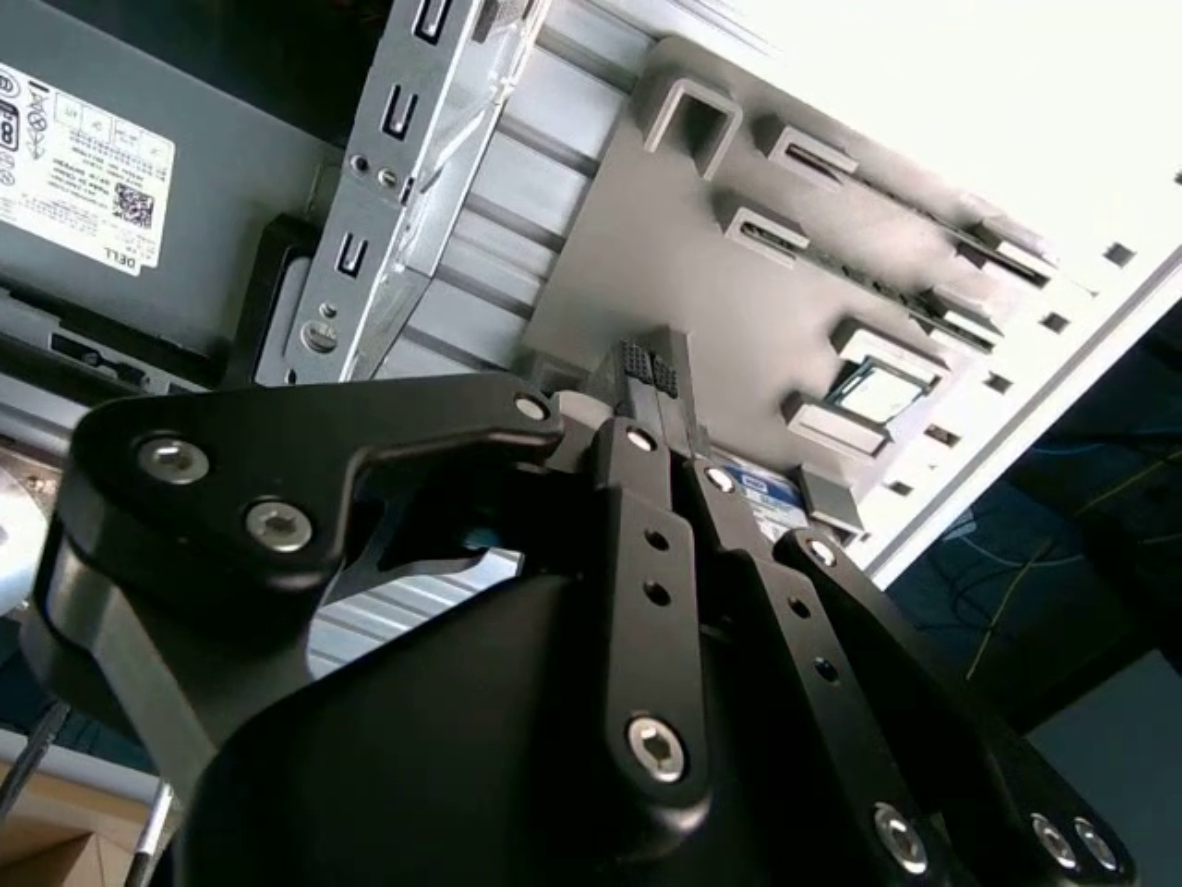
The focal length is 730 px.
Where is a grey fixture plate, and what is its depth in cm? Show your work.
Pixel: (647, 259)
Opposite edges: (711, 434), (862, 139)
Span in pixels = √((862 − 711)² + (434 − 139)²) = 331 px
Actual span ≈ 16.2 cm
Distance from the camera = focal length × actual span ÷ span in pixels = 730 × 16.2 ÷ 331 = 35.7 cm
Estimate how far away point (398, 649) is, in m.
0.071
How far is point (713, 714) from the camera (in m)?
0.083
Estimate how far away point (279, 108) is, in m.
0.187
